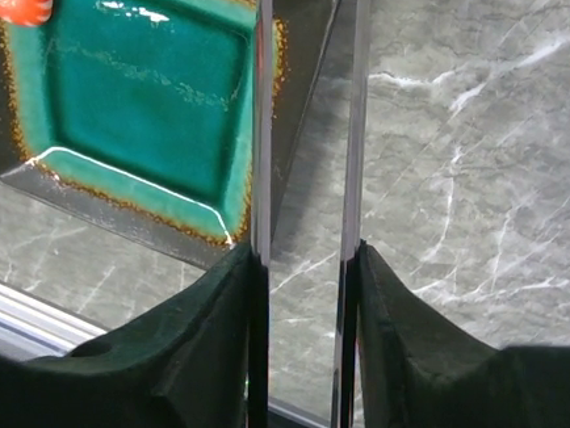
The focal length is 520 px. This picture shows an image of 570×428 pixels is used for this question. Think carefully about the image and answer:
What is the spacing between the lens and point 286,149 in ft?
0.89

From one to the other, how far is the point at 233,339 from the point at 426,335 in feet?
0.15

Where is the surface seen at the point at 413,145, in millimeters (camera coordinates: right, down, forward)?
(70, -38, 277)

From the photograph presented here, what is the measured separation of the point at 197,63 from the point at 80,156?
4.75 inches

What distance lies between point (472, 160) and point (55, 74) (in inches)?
9.76

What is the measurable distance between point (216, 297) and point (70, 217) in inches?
13.39

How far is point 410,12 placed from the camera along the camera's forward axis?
236mm

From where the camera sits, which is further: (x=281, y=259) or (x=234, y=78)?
(x=281, y=259)

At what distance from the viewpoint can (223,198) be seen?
0.33 meters

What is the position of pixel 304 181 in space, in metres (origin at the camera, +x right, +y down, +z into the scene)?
(0.012, -0.020, 0.315)

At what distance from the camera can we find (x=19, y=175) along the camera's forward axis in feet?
1.21

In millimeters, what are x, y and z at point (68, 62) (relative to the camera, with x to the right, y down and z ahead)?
(-126, -89, 306)

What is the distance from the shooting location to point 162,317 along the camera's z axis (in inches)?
3.72

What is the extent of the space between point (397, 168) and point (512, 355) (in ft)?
0.86

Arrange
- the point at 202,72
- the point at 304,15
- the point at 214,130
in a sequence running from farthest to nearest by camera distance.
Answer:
1. the point at 214,130
2. the point at 202,72
3. the point at 304,15

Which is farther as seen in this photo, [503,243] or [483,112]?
[503,243]

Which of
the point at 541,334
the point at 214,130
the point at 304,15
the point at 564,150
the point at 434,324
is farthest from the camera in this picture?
the point at 541,334

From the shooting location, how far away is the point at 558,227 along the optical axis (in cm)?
27.7

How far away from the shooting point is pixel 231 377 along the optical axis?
112 mm

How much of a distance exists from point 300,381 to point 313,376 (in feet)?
0.06

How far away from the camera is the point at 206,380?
0.09 m

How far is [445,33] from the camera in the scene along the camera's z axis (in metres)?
0.24

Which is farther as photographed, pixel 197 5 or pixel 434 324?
pixel 197 5
